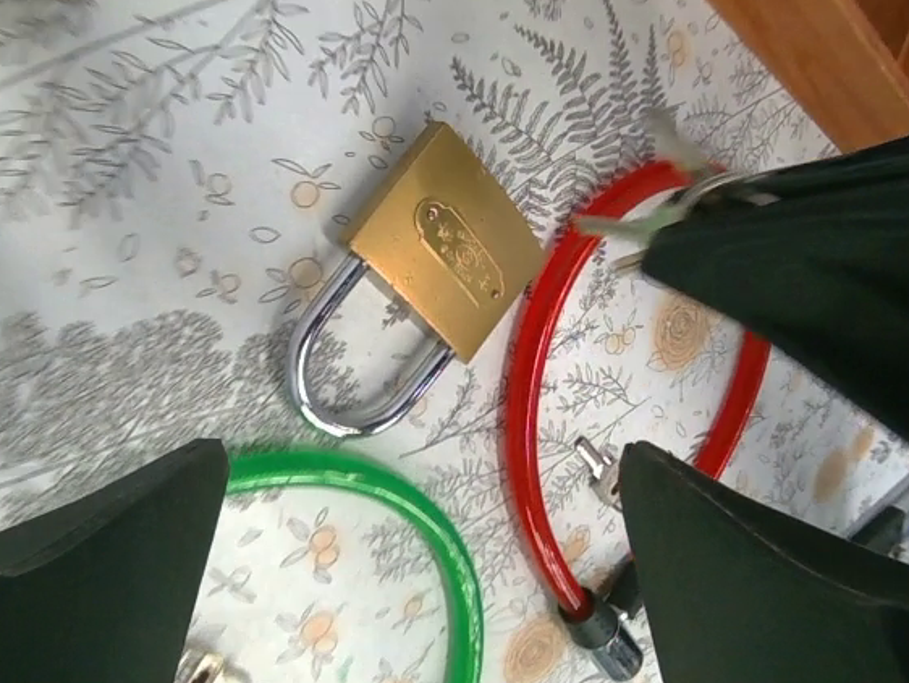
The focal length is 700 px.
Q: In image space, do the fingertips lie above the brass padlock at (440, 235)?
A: No.
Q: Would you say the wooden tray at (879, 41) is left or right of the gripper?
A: Right for the wooden tray at (879, 41).
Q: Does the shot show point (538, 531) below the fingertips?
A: Yes.
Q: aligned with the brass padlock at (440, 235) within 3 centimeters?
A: yes
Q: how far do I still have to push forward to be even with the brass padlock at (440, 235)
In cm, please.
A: Around 9.3 centimeters forward.
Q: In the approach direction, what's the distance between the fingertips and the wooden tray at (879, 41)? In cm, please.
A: Close to 19.1 centimeters.
